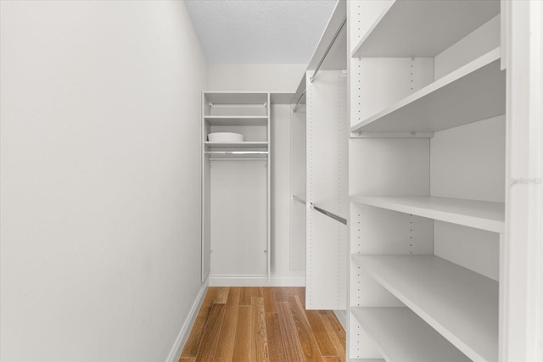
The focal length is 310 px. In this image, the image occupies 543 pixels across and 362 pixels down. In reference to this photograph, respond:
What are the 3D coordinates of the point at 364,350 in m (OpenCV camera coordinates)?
(0.37, 0.67, 1.25)

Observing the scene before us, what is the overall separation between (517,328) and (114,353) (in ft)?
3.87

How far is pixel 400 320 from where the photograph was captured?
1.16 metres

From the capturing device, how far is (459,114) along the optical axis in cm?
98

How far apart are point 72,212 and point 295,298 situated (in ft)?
7.92

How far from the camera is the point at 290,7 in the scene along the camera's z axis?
2193 mm

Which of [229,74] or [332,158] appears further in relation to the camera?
[229,74]

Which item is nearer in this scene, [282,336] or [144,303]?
[144,303]

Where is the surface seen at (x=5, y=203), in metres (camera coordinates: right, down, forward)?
(-0.53, 0.04, 0.62)

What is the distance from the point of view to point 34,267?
0.70 meters

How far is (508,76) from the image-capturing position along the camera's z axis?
50 centimetres

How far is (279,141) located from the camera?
3211 mm

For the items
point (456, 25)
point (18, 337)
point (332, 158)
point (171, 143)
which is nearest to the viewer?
point (18, 337)

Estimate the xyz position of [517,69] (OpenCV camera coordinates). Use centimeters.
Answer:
(38, -17, 49)

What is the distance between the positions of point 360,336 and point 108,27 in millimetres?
1459

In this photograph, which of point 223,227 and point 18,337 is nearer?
point 18,337

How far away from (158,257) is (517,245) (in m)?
1.49

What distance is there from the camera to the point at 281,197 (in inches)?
128

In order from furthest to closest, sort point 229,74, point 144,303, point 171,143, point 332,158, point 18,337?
1. point 229,74
2. point 332,158
3. point 171,143
4. point 144,303
5. point 18,337

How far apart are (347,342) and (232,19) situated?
2231 mm

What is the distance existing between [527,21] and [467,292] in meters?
0.71

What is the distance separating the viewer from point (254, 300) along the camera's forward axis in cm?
285

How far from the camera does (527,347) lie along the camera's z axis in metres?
0.49
